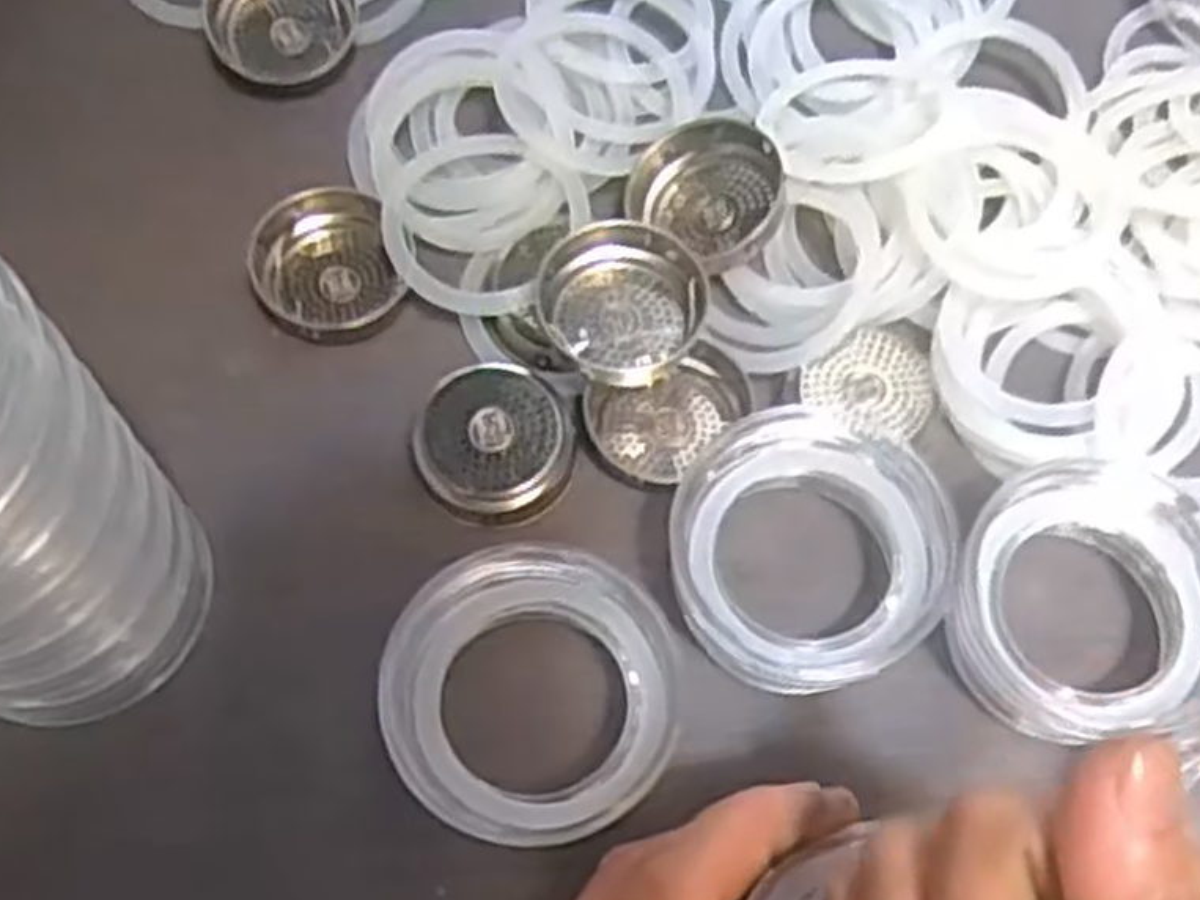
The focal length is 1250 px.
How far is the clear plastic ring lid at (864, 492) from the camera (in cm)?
31.7
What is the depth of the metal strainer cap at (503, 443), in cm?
33.3
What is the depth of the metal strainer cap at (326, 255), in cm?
35.2
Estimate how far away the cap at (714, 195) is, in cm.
35.8
